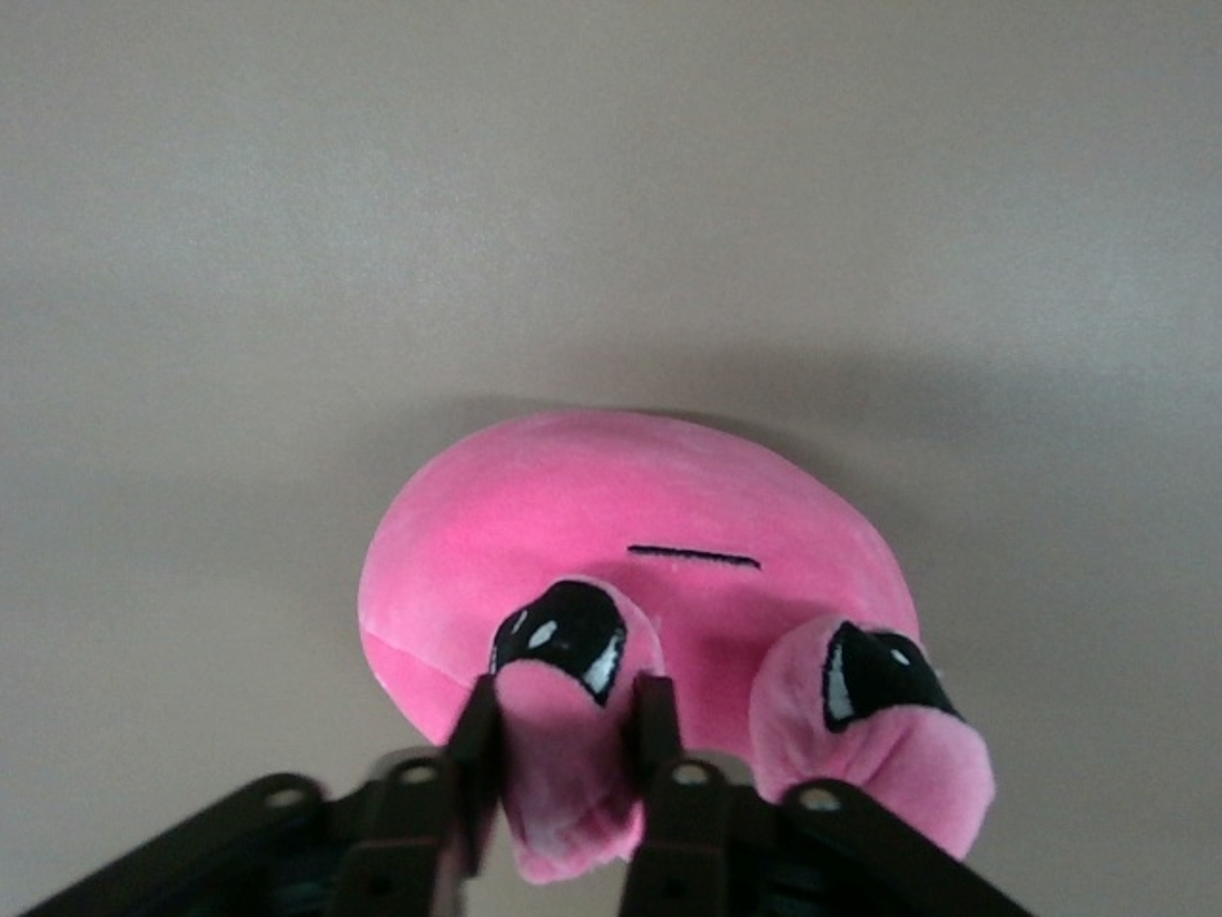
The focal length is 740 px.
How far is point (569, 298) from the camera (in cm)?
29.8
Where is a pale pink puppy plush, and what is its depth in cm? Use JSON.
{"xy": [575, 553], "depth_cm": 19.1}
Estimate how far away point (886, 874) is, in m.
0.094
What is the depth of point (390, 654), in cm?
21.6
